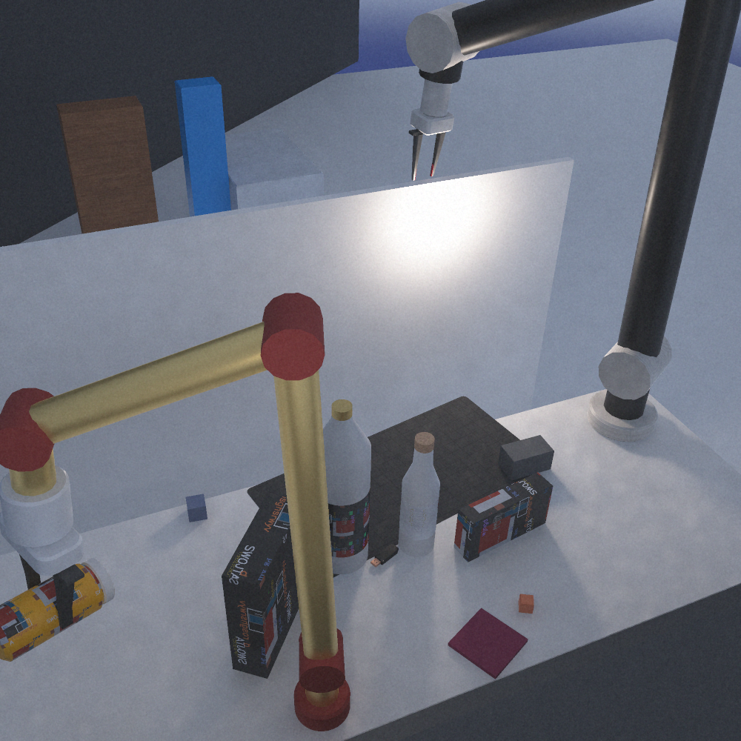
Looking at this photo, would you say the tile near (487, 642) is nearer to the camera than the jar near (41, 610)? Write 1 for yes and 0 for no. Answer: 0
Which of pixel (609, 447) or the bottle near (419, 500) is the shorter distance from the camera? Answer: the bottle near (419, 500)
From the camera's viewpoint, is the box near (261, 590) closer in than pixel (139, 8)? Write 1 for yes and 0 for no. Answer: 1
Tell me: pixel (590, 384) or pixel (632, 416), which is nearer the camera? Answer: pixel (632, 416)
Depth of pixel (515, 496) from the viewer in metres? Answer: 1.37 m
